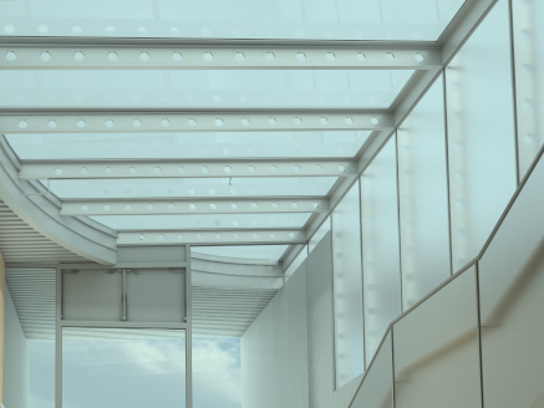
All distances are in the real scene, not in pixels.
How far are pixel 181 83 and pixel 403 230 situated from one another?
2.90 meters

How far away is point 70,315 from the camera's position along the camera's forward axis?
16.5 metres

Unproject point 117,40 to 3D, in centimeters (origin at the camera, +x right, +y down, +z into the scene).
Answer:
(-142, -146, 1044)

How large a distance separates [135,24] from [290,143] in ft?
12.5

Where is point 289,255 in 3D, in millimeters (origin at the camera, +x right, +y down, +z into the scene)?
(284, 850, 17352)

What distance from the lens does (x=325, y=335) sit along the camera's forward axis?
15681 millimetres

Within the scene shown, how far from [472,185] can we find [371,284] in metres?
3.62

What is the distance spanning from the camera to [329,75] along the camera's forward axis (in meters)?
11.6

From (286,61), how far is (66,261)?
23.4 ft

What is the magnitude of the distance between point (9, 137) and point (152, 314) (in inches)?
191

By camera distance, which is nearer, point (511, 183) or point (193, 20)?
point (511, 183)

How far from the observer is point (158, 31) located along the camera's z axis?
10.3 m

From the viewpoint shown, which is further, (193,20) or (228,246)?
(228,246)

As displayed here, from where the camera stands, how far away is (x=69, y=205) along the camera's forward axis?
49.9 feet

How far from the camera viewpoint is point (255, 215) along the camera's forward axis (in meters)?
16.6

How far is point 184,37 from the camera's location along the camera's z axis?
10512 millimetres

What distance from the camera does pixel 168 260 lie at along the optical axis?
1699 cm

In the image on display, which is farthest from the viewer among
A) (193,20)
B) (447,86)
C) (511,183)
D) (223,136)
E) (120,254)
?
(120,254)

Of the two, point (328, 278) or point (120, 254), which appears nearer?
point (328, 278)

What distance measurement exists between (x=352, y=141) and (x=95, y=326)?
537 centimetres

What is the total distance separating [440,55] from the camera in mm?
11070

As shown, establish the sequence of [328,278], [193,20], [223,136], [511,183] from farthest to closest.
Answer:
[328,278]
[223,136]
[193,20]
[511,183]

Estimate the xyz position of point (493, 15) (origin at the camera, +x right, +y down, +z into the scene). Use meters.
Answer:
(1.95, -1.60, 9.75)
